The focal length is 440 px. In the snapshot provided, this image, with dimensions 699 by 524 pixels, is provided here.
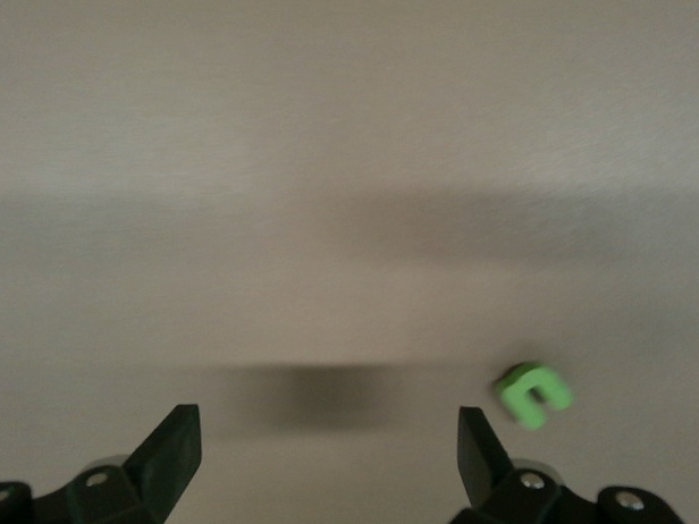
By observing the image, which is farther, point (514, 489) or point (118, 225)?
point (118, 225)

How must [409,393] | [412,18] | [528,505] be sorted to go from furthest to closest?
[409,393] > [412,18] > [528,505]

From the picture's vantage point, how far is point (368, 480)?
0.202m

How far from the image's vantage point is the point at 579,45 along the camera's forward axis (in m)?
0.173

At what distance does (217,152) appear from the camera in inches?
7.15

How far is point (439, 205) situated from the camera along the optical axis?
0.183m

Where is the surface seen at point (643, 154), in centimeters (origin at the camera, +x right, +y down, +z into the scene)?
(12.2, -4.4, 17.8)

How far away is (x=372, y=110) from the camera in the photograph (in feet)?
0.584

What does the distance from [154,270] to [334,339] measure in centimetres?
8.3

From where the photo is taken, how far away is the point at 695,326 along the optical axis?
18.8 cm

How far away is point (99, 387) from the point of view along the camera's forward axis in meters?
0.198

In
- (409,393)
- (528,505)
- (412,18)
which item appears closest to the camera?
(528,505)

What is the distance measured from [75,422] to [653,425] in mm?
263

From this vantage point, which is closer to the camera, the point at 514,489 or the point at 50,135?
the point at 514,489

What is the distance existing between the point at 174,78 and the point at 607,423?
0.786 ft

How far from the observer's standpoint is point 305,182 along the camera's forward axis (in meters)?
0.183

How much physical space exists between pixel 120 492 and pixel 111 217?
0.122 meters

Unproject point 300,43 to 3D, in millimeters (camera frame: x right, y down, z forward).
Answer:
(-20, -87, 175)

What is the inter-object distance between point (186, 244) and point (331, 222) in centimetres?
6.2

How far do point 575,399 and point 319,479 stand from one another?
4.81 inches

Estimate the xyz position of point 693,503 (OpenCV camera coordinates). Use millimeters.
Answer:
(160, 112, 200)

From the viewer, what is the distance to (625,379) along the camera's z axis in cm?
19.2
